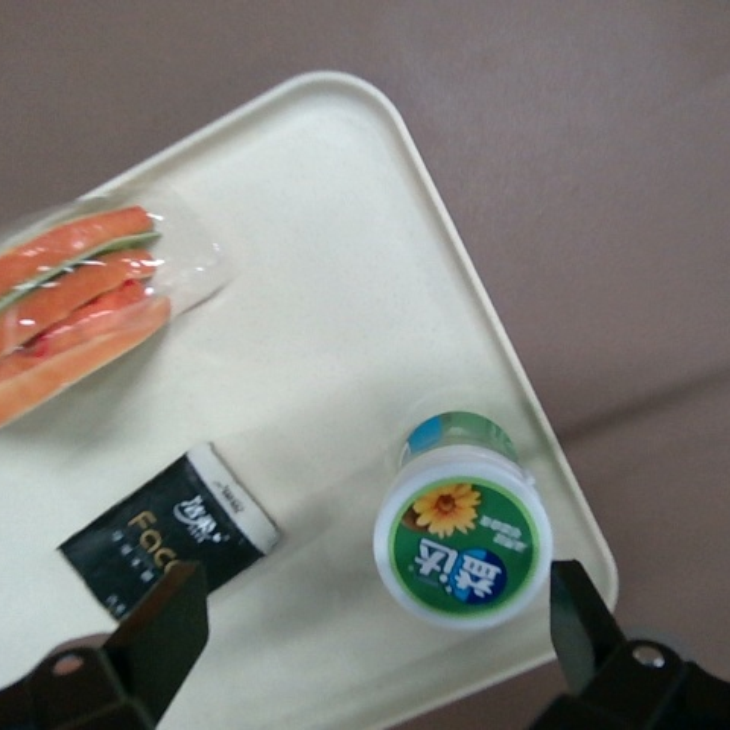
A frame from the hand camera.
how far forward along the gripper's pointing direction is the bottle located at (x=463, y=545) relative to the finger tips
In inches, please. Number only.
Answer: 0.9
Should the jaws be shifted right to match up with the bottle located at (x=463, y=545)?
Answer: Yep.
